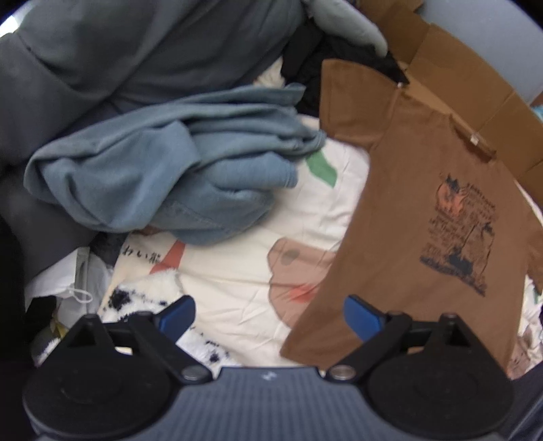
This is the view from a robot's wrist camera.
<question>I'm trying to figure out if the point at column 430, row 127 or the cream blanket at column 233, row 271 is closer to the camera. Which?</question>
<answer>cream blanket at column 233, row 271</answer>
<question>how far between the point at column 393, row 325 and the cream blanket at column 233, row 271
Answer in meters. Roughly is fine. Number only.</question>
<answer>0.32</answer>
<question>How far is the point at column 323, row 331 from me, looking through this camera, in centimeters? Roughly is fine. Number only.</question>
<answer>37</answer>
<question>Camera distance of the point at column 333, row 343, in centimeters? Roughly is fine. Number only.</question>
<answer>37</answer>
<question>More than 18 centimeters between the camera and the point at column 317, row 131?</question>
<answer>Yes</answer>
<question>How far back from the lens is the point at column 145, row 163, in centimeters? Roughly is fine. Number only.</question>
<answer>28</answer>
